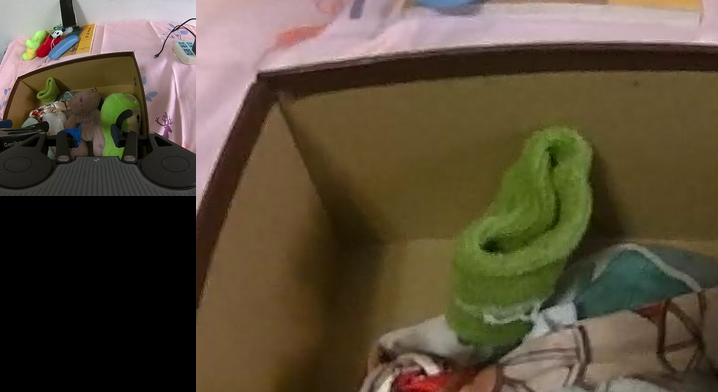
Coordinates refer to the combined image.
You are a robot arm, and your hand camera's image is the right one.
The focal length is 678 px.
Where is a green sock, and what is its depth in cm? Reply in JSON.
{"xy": [525, 234], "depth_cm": 22.8}
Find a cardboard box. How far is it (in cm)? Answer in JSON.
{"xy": [707, 124], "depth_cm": 23.1}
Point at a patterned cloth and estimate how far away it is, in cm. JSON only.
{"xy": [525, 380], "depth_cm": 22.1}
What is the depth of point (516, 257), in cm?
21.5
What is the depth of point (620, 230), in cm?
28.7
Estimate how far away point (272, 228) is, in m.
0.227
